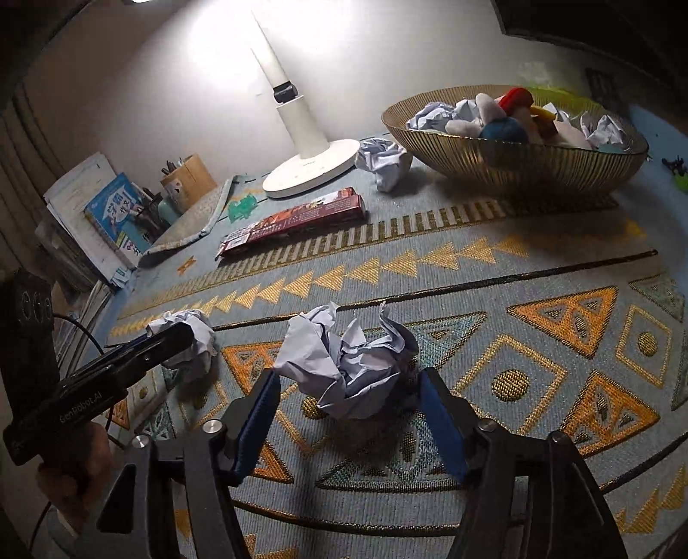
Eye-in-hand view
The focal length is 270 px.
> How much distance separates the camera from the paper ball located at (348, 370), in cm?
10.6 cm.
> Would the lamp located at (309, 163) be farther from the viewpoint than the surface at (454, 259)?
Yes.
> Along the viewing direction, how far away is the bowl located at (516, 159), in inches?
4.5 in.
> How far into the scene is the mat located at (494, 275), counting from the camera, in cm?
14.6 cm.
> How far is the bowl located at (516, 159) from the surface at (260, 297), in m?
0.213 m.
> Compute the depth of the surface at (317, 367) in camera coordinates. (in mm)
100 mm.
